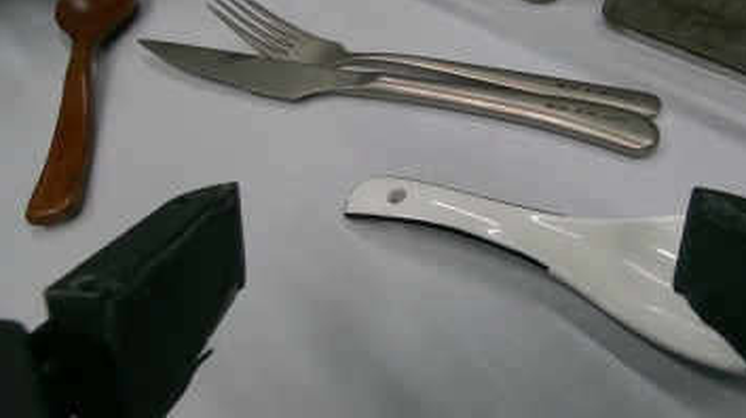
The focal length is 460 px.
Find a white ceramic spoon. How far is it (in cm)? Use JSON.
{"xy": [609, 256], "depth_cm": 12.9}
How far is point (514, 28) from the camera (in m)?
0.208
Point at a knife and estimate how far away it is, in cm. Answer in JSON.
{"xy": [607, 127], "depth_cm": 16.1}
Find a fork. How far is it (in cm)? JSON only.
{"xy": [267, 32], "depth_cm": 22.2}
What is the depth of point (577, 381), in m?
0.113
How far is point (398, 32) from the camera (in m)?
0.214
